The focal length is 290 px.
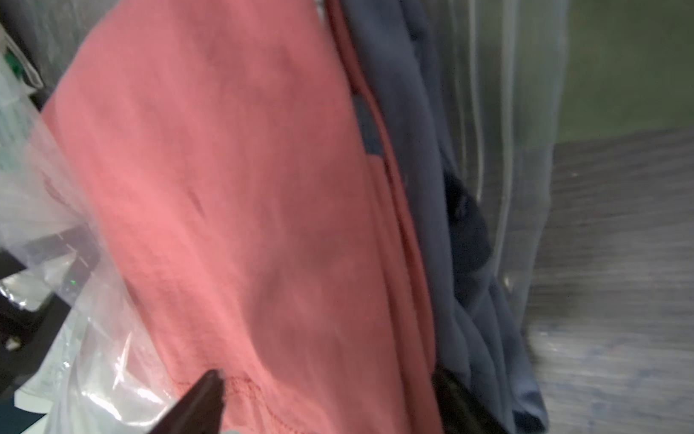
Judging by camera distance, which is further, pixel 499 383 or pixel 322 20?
pixel 499 383

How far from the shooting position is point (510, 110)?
8.2 centimetres

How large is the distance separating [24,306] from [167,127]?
0.143m

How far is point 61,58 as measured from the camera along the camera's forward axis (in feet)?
0.562

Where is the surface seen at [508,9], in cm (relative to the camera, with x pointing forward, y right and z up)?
(7.5, 4.1, 5.0)

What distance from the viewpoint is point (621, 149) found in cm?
7.5

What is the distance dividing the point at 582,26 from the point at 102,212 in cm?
19.4

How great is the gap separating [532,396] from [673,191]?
6.9cm

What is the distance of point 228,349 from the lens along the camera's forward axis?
4.80 inches

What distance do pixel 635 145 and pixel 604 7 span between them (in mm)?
31

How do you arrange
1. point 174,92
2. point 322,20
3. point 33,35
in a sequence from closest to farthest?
point 322,20
point 174,92
point 33,35

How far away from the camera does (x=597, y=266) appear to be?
0.087 metres

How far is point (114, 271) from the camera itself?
0.150 m

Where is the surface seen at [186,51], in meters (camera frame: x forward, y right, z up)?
(0.081, -0.046, 0.044)

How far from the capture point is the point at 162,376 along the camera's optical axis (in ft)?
0.488

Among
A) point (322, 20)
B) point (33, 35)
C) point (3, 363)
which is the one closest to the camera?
point (322, 20)

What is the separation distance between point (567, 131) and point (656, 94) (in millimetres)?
17

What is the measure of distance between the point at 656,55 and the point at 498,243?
0.181 feet

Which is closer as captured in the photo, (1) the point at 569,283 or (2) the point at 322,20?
(2) the point at 322,20

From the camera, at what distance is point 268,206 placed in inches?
3.10

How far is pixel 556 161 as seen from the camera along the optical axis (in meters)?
0.082

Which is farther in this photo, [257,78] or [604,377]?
[604,377]

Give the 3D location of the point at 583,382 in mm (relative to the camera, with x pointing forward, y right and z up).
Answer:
(101, 82, -53)
